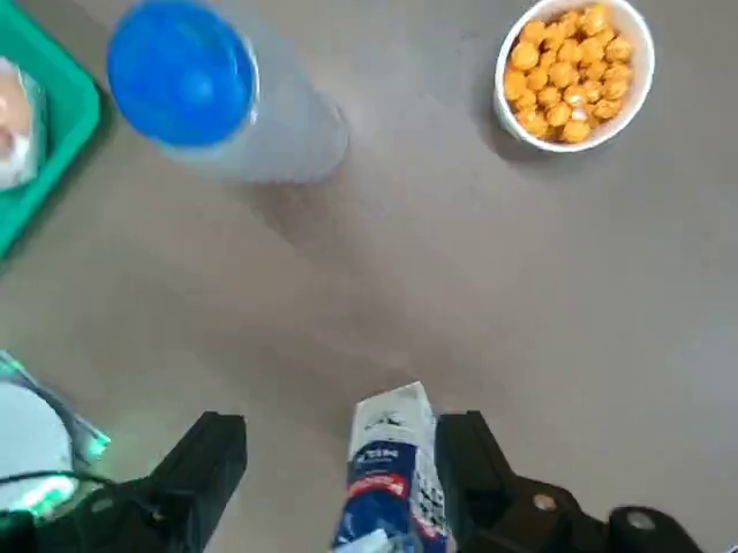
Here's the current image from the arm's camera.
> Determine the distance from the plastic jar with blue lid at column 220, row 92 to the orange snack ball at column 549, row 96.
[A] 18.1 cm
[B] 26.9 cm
[B]
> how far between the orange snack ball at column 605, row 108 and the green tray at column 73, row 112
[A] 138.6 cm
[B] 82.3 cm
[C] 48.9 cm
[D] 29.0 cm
[C]
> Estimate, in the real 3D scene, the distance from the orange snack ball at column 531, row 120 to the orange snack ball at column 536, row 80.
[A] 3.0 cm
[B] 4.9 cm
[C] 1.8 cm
[A]
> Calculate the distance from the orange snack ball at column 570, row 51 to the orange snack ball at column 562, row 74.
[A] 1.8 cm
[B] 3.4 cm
[A]
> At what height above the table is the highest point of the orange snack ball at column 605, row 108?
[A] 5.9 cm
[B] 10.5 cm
[A]
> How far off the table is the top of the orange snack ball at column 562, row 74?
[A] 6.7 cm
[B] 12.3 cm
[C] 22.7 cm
[A]
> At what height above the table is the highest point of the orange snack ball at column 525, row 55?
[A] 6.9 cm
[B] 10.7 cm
[A]
